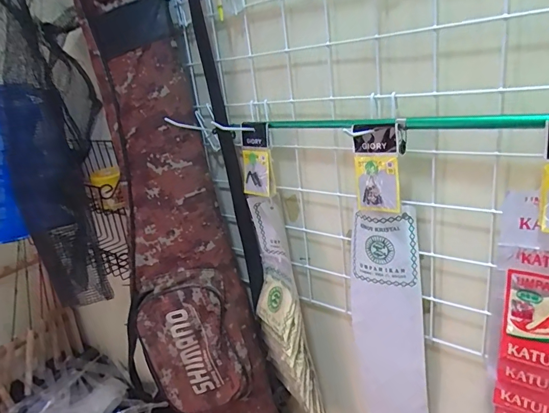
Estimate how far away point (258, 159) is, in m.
0.543
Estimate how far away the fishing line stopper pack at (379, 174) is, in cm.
43.6
